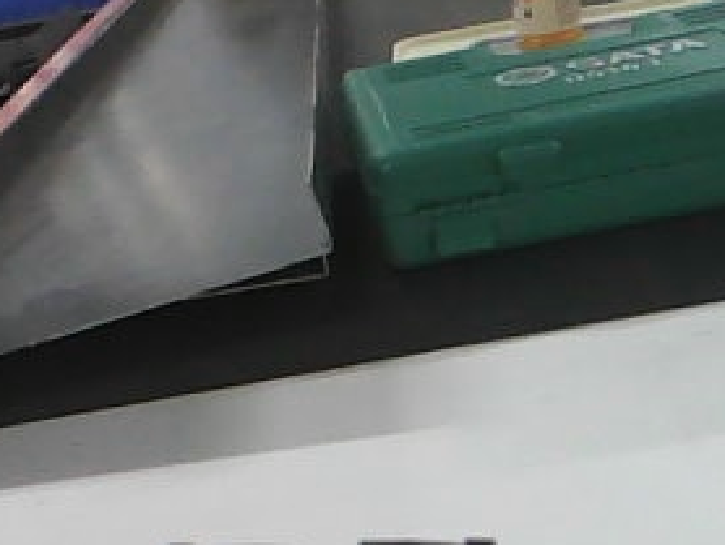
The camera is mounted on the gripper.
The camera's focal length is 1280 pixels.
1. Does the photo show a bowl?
No
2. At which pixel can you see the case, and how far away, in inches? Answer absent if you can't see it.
<642, 116>, 30.2 inches
